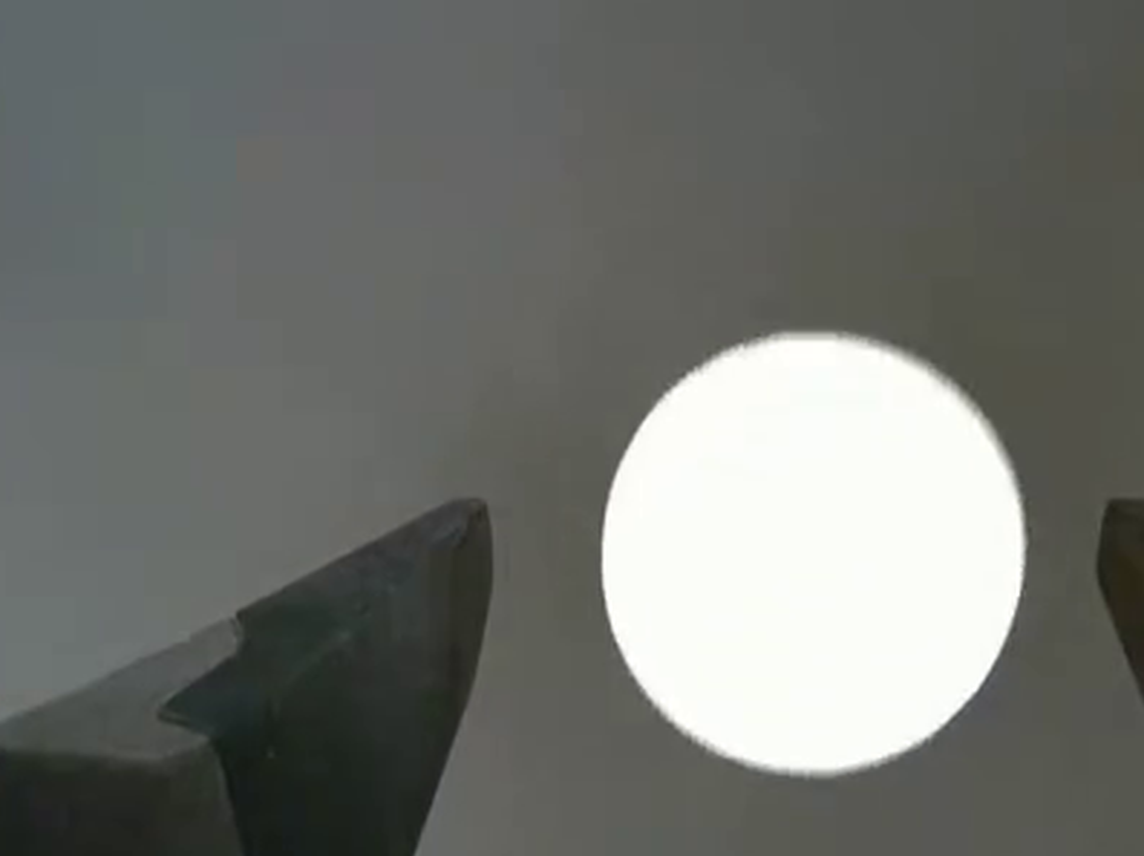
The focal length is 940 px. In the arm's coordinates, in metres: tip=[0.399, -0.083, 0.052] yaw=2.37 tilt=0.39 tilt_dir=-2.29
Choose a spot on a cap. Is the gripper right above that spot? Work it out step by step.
Cap: at (816, 551)
Spot straight below the gripper: (791, 549)
Gap right in the image ≈ 0.003 m
Gap up in the image ≈ 0.001 m
Image right, in the arm's axes = (cos(yaw), sin(yaw)) = (cos(2.37), sin(2.37)) = (-0.717, 0.697)
Image up, in the arm's axes = (-sin(yaw), cos(yaw)) = (-0.697, -0.717)
Move = gap right × image right + gap up × image up = 0.003 × (-0.717, 0.697) + 0.001 × (-0.697, -0.717) = (-0.003, 0.001) m
New position = tip + move = (0.399, -0.083) + (-0.003, 0.001) = (0.396, -0.082) m
Length of the move = √((-0.003)² + 0.001²) = 0.003 m
Lined up (within 0.02 m)? 0.003 < 0.02, so yes
